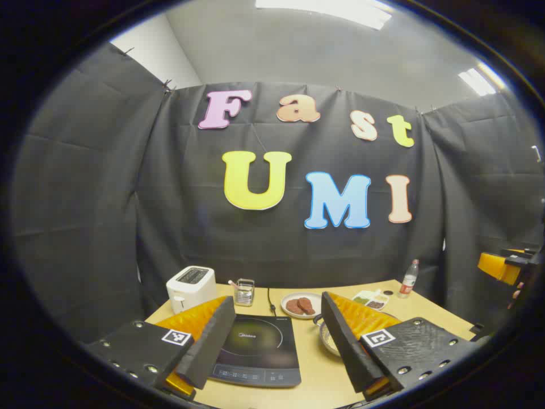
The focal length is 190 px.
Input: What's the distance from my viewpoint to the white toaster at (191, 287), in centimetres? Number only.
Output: 51.2
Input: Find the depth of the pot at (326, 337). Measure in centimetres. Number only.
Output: 40.8
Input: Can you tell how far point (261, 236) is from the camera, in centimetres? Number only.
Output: 91.4
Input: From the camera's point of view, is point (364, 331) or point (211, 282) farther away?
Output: point (211, 282)
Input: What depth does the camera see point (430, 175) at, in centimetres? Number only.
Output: 92.4
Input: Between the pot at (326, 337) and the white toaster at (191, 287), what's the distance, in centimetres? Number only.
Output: 48.8
